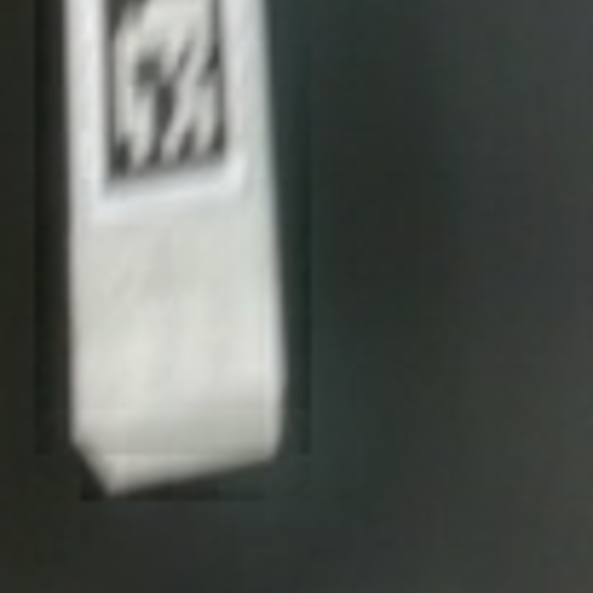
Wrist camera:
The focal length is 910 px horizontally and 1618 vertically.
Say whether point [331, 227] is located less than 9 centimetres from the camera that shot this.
No.
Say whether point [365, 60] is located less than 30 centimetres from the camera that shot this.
Yes.
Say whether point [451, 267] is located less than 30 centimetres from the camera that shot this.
Yes.
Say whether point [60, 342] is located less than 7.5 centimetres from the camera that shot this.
No.
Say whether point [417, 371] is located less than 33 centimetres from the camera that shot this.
Yes.
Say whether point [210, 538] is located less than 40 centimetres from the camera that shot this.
Yes.
